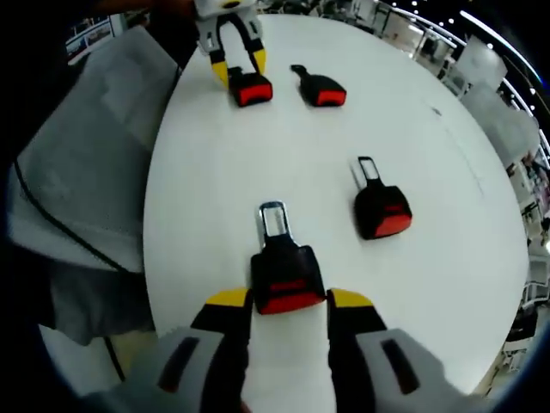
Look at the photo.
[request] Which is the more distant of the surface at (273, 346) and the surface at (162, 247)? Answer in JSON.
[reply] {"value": "surface at (162, 247)"}
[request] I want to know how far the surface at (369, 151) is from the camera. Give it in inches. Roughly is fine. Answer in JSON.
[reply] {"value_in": 8}
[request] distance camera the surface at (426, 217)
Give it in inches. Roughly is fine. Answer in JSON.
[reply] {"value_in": 7}
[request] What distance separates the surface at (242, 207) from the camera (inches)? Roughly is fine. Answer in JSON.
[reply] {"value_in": 6}
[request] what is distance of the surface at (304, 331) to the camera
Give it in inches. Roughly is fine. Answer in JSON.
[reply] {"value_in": 5}
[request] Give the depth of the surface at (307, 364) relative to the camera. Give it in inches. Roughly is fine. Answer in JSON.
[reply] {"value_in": 4}
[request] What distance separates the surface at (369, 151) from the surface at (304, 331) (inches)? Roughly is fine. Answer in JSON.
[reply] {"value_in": 8}
